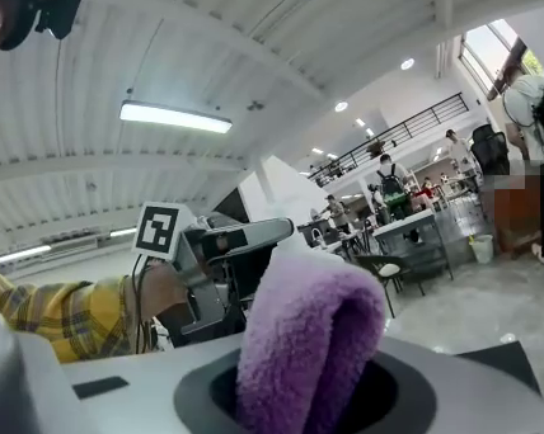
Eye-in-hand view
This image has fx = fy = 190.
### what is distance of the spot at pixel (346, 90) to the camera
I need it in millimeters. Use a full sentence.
The range from the camera to the spot at pixel (346, 90) is 2287 mm.

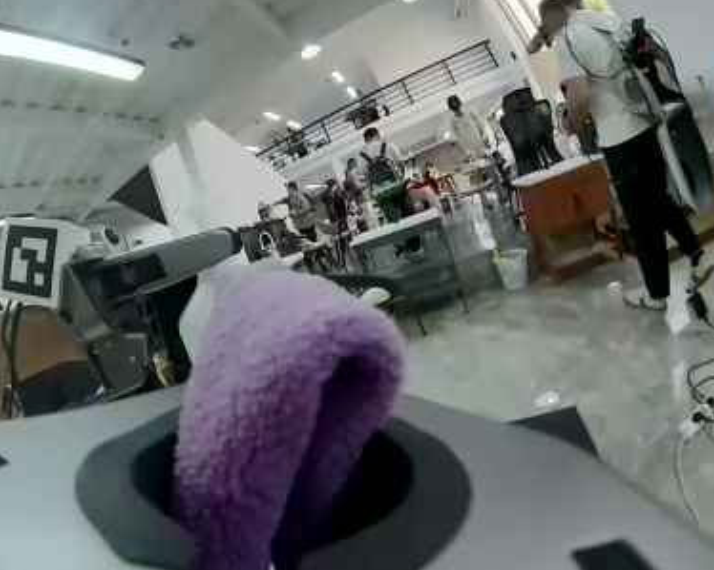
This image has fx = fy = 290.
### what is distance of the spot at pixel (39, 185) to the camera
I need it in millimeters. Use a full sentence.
The range from the camera to the spot at pixel (39, 185) is 2228 mm.

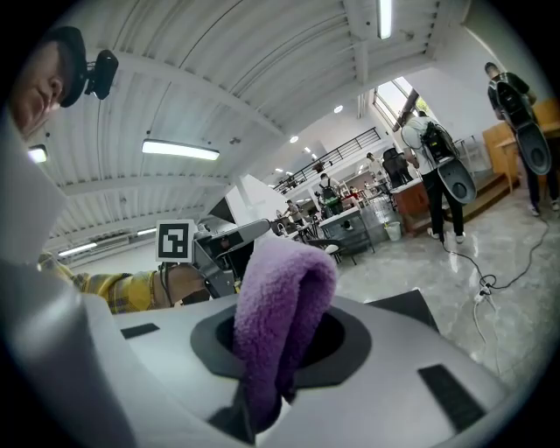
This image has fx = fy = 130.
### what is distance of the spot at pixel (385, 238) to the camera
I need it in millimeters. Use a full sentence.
The range from the camera to the spot at pixel (385, 238) is 2004 mm.

